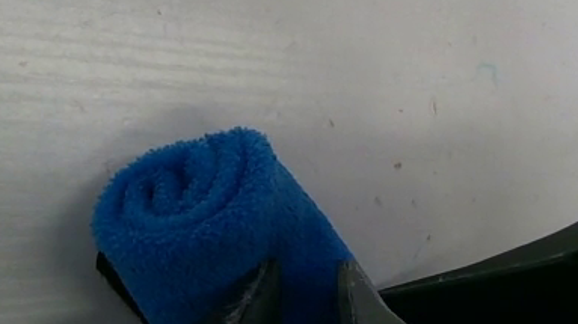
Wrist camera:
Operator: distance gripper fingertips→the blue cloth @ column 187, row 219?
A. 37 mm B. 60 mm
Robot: A
